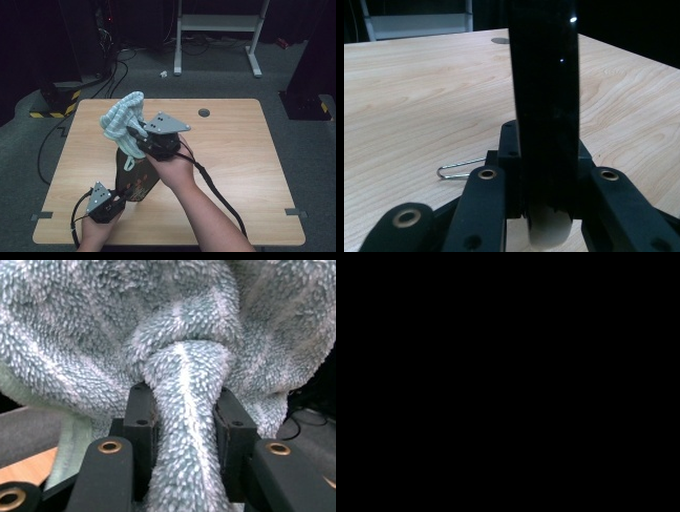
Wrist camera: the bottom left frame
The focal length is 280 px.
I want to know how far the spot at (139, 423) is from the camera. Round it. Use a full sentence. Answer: The z-distance from the camera to the spot at (139, 423) is 8 centimeters.
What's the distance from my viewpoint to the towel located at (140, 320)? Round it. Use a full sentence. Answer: From the lens, the towel located at (140, 320) is about 10 centimeters away.
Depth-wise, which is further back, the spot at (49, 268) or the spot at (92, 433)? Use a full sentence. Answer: When the spot at (49, 268) and the spot at (92, 433) are compared by camera distance, the farther is the spot at (92, 433).
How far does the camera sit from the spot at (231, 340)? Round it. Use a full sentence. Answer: Along the camera's viewing axis, the spot at (231, 340) is 10 centimeters out.
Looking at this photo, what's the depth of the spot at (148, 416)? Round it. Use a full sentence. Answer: The spot at (148, 416) lies at roughly 8 centimeters from the camera.
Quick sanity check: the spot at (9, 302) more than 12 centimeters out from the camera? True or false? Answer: False.
